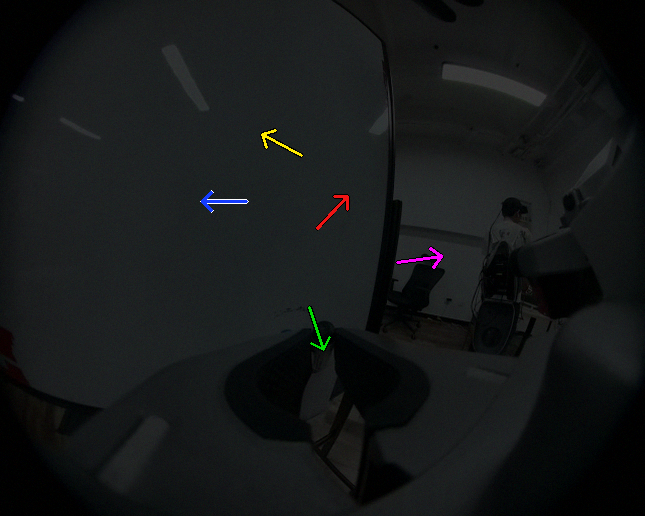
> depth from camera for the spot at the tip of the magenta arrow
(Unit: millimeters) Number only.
2045
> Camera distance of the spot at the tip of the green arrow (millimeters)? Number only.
101
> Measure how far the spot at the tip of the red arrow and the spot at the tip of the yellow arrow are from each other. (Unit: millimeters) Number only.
129
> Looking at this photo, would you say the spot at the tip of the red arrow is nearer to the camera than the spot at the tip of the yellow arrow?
no
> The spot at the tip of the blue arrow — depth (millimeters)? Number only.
105
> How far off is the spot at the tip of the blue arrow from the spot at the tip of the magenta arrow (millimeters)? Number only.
2792
